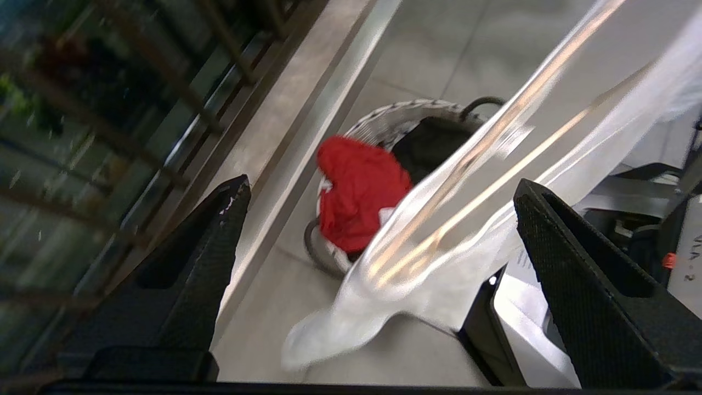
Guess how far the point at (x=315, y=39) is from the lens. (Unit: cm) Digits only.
88.0
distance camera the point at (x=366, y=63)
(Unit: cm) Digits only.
112.4
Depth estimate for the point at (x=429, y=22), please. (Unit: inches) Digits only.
48.0
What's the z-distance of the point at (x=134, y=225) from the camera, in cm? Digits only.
69.5
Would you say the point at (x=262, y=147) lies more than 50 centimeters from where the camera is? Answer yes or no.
Yes.
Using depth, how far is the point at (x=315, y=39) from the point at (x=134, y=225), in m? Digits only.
0.592
